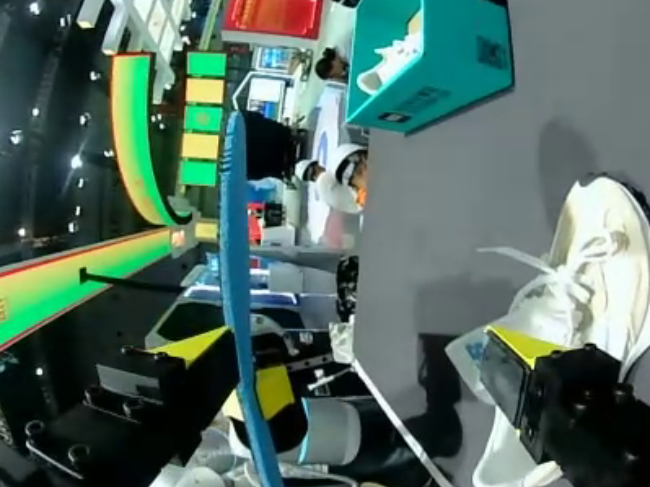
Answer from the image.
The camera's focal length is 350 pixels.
the surface at (x=442, y=421) to the shoe at (x=580, y=277) dist:
1.3 feet
camera-to-surface at (x=520, y=179) distance:
1.2 feet
excess range of the surface at (x=237, y=64) relative to the shoe at (x=580, y=277):
21.6 feet
